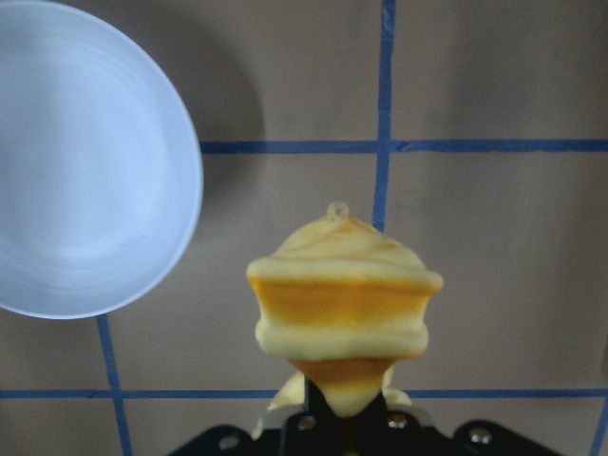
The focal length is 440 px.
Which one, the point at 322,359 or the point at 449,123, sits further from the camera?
the point at 449,123

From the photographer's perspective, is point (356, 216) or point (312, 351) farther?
point (356, 216)

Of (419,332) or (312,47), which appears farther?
(312,47)

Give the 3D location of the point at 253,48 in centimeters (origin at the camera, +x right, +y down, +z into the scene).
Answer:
(-4.2, -12.9, 32.2)

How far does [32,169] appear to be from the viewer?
35.1cm

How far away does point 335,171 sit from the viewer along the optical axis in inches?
13.92

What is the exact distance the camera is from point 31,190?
0.358m

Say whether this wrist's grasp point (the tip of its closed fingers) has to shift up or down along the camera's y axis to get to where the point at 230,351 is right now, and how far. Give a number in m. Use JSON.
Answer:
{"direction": "down", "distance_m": 0.058}

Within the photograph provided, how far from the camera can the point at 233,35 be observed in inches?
12.57

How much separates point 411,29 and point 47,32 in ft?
0.843

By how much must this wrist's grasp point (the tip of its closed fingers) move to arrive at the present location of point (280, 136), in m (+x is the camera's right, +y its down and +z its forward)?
(-0.034, -0.130, 0.184)

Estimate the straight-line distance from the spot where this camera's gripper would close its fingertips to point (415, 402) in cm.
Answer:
31.1

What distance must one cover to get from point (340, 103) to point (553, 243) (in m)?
0.219

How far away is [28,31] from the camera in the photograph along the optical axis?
0.304m

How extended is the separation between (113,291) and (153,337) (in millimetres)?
87

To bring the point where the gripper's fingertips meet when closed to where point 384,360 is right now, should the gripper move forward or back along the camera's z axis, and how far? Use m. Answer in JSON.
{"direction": "back", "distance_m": 0.039}

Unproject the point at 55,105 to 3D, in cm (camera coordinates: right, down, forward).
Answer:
(-19.2, -9.0, 33.1)

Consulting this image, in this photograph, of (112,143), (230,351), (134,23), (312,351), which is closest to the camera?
(312,351)

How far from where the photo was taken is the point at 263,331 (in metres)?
0.120

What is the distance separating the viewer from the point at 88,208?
0.360 meters

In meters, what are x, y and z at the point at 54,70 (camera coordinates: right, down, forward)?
(-0.187, -0.113, 0.320)

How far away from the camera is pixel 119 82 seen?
0.320 meters

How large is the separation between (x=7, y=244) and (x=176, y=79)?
0.200 meters

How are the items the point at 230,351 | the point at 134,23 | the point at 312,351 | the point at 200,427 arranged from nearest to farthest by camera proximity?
the point at 312,351
the point at 134,23
the point at 230,351
the point at 200,427

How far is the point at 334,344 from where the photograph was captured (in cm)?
11.6

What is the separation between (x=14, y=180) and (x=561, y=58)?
1.436ft

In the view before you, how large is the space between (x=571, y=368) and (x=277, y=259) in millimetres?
417
